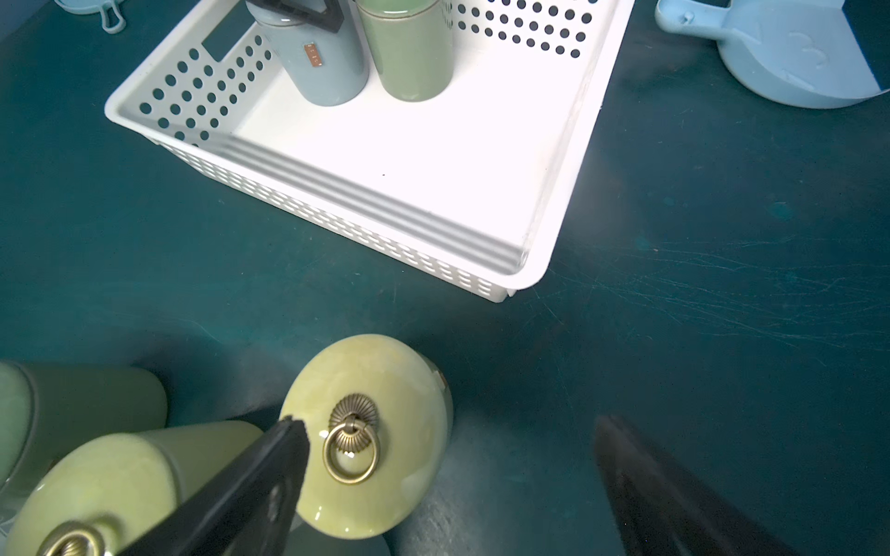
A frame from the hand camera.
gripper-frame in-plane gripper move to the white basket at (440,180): Left 6 millimetres / up 24 millimetres
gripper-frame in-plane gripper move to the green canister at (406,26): Left 34 millimetres / up 137 millimetres
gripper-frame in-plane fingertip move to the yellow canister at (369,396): Left 36 millimetres / down 29 millimetres
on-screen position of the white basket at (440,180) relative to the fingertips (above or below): Above
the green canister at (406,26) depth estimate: 252 millimetres
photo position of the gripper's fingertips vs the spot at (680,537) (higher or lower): Higher
